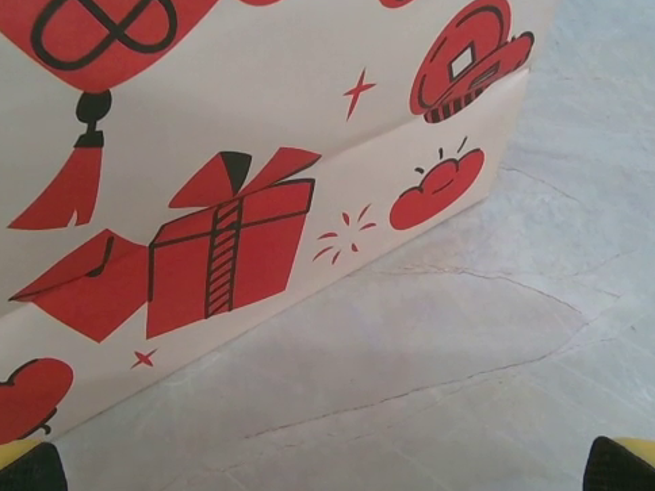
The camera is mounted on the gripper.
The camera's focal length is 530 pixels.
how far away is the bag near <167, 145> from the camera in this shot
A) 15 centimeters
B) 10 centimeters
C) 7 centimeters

B

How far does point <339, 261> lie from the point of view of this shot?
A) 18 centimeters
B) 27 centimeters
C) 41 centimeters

A

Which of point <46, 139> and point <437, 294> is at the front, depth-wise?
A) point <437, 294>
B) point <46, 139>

B

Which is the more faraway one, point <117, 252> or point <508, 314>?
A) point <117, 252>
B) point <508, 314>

B

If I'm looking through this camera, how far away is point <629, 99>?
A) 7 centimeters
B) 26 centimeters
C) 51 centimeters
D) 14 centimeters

B

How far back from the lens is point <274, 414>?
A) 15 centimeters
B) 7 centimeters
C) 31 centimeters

A

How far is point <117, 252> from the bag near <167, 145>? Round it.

3 centimeters.

